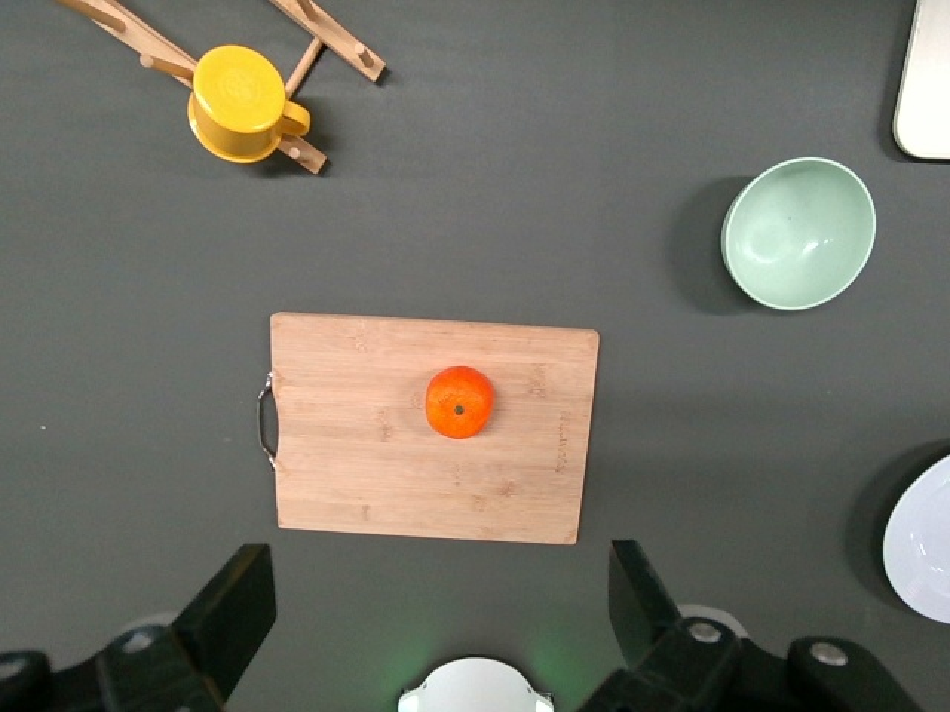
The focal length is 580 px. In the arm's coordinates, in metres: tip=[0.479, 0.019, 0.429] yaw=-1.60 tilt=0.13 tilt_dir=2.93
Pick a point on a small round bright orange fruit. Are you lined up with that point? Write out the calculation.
Small round bright orange fruit: at (462, 402)
Spot straight below the gripper: (478, 335)
Error right in the image: about -0.015 m
Error up in the image: about -0.053 m
Image right, in the arm's axes = (cos(yaw), sin(yaw)) = (cos(-1.60), sin(-1.60)) = (-0.029, -1.000)
Image up, in the arm's axes = (-sin(yaw), cos(yaw)) = (1.000, -0.029)
Move = error right * image right + error up * image up = -0.015 * (-0.029, -1.000) + (-0.053) * (1.000, -0.029) = (-0.053, 0.017) m
Target = tip + move = (0.479, 0.019) + (-0.053, 0.017) = (0.426, 0.036) m
Length of the move = sqrt((-0.053)^2 + 0.017^2) = 0.056 m
Lined up (within 0.02 m)? 0.056 >= 0.02, so no
